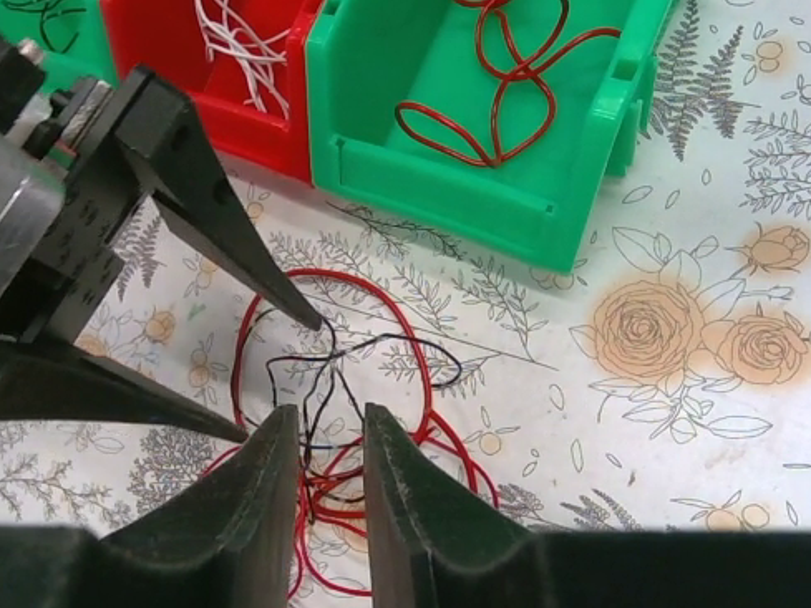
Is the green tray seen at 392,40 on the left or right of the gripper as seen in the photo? right
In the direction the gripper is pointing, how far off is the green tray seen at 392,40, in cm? 20
